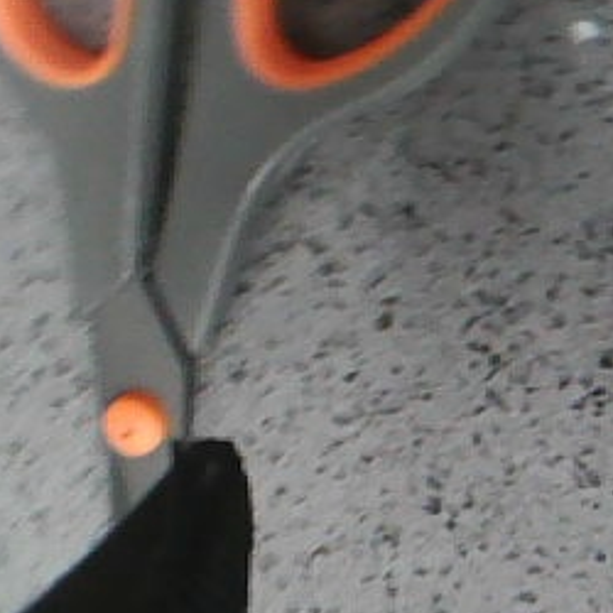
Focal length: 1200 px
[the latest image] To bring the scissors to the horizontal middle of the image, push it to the right.
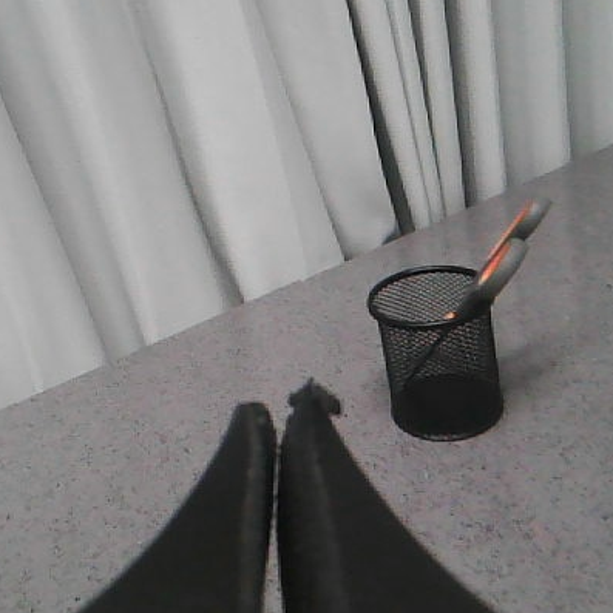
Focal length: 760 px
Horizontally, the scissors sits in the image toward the right.
